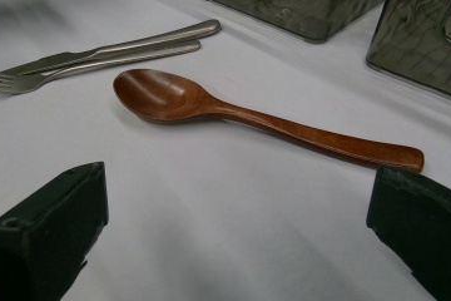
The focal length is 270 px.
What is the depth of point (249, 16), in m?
0.242
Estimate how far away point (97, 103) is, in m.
0.196
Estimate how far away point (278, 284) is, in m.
0.108
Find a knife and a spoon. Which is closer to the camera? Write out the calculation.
Knife: pixel (206, 28), depth ~ 23.1 cm
Spoon: pixel (159, 95), depth ~ 17.1 cm
Comparison: 17.1 < 23.1
Closer to the camera: spoon
